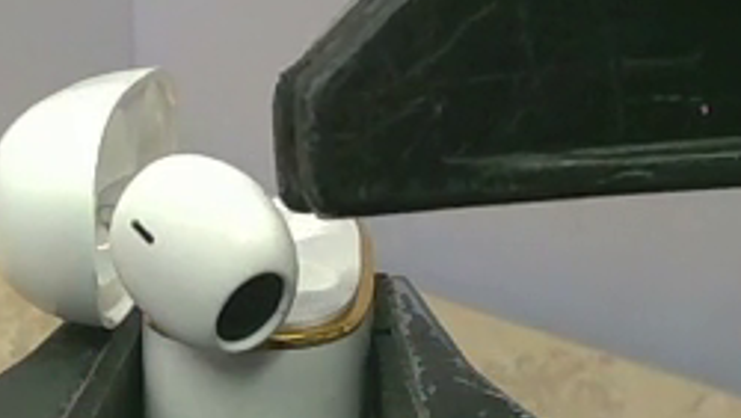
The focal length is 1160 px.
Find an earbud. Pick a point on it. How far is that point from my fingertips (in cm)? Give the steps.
Where the fingertips would meet: at (266, 313), depth ≈ 14.8 cm
Earbud: at (203, 247), depth ≈ 10.1 cm
Ahead = object depth − fingertip depth = 10.1 − 14.8 = -4.7 cm
Right of the fingertips ≈ -0.3 cm
Down from the fingertips ≈ -1.3 cm
Straight-line distance = √(ahead² + right² + down²) = √((-4.7)² + (-0.3)² + (-1.3)²) = 4.9 cm
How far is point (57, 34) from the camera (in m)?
0.867
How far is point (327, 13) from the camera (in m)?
0.826
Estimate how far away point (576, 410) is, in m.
0.664
